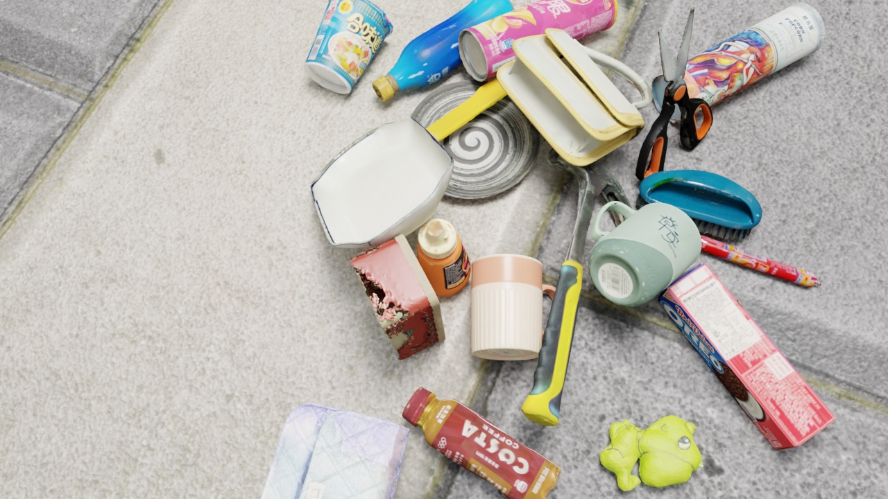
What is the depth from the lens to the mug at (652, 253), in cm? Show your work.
Edges: (590, 254), (700, 253)
Actual span across the line of sight ≈ 12.1 cm
Apparent span = √((700 - 590)² + (254 - 253)²) = 110 px
Focal length ≈ 640 px
Depth = focal length × actual span / apparent span = 640 × 12.1 / 110 = 70.4 cm
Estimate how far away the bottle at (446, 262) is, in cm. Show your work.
Edges: (426, 223), (460, 290)
Actual span across the line of sight ≈ 8.5 cm
Apparent span = √((460 - 426)² + (290 - 223)²) = 75 px
Depth = focal length × actual span / apparent span = 640 × 8.5 / 75 = 72.5 cm
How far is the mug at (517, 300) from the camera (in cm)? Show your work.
Edges: (512, 254), (512, 360)
Actual span across the line of sight ≈ 12.2 cm
Apparent span = 360 - 254 = 106 px
Depth = focal length × actual span / apparent span = 640 × 12.2 / 106 = 73.7 cm
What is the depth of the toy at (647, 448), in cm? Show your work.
Edges: (599, 454), (701, 454)
Actual span across the line of sight ≈ 10.9 cm
Apparent span = 701 - 599 = 102 px
Depth = focal length × actual span / apparent span = 640 × 10.9 / 102 = 68.4 cm
